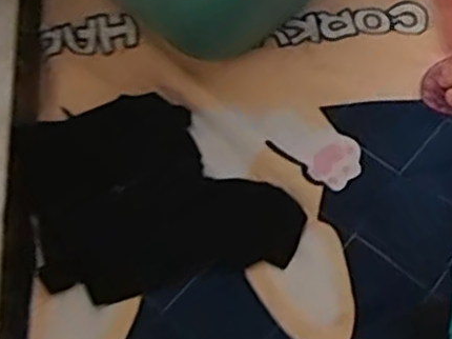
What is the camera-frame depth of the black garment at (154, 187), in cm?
74.2
